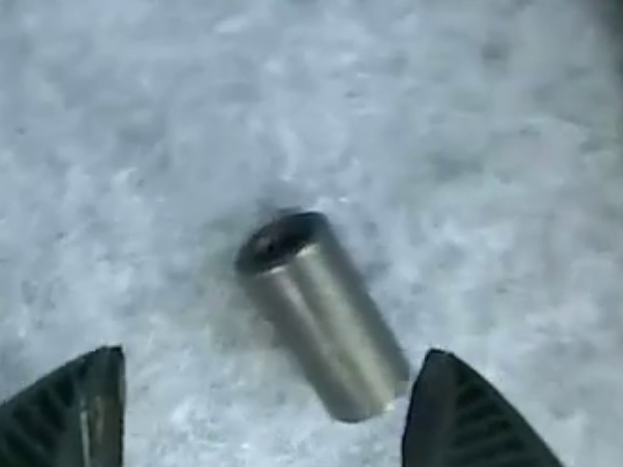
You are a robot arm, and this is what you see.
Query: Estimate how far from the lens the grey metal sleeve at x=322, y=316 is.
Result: That's 0.150 m.
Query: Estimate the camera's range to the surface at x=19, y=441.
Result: I'd estimate 0.098 m.
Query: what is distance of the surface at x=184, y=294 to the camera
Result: Looks like 0.153 m.
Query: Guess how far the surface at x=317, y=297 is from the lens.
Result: About 0.148 m.
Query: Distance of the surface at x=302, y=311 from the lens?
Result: It's about 0.149 m away.
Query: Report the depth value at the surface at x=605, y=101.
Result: It's about 0.158 m away.
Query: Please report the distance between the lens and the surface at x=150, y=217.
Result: The depth is 0.146 m.
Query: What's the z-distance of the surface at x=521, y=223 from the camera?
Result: 0.163 m, roughly.
